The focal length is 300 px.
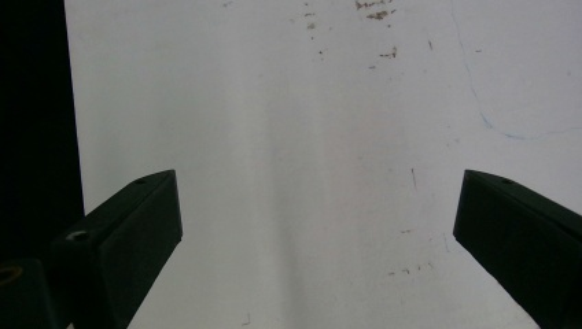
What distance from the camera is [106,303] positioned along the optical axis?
0.061m

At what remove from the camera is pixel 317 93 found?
0.735 ft

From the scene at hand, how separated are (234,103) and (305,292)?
14.4 centimetres

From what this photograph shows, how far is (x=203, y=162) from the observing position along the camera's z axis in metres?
0.215

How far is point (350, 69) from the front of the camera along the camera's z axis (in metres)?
0.227

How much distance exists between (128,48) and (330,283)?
227 millimetres

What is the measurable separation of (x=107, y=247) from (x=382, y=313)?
7.73 inches

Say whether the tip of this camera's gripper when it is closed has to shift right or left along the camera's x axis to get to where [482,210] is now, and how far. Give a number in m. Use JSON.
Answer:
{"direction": "right", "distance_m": 0.046}

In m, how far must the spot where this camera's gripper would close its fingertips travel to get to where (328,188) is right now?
0.105

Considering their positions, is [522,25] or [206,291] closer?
[206,291]

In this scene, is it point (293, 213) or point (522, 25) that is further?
point (522, 25)

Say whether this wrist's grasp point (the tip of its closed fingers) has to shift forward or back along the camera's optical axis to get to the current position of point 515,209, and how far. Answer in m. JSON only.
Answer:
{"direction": "back", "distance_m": 0.040}

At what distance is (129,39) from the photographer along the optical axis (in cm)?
22.4

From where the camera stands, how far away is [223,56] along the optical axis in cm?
22.5

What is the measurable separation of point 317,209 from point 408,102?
0.349 ft

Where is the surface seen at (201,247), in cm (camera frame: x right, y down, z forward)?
(-6.2, 5.8, 20.7)

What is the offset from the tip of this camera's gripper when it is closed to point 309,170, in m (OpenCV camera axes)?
(0.005, -0.002, 0.104)

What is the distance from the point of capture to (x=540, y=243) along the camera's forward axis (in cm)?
6.7

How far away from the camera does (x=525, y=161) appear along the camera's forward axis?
0.223 metres

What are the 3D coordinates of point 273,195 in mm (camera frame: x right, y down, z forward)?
(-12, 22, 214)

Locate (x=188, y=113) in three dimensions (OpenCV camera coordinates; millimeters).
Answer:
(-75, -38, 219)

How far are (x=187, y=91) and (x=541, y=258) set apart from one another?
21.7 centimetres

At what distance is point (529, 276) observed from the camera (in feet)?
0.231

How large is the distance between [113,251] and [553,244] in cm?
9.4
